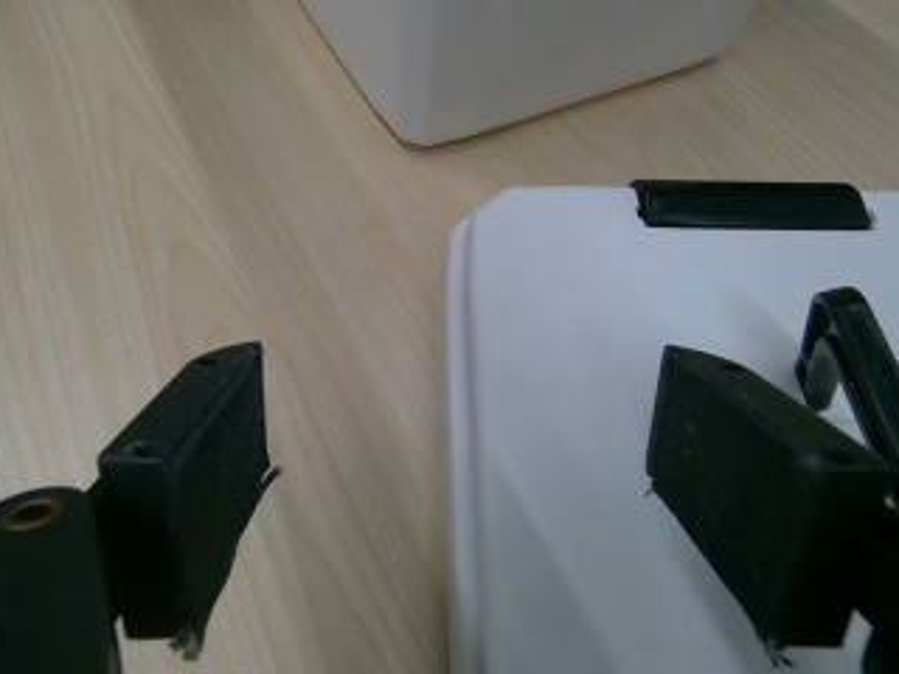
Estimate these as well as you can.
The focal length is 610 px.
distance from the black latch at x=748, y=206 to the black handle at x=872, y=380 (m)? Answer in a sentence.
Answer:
I get 0.085 m.
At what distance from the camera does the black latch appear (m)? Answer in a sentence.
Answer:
Its depth is about 0.180 m.
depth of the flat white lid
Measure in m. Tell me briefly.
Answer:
Maybe 0.161 m.
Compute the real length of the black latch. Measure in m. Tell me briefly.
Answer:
Looks like 0.069 m.
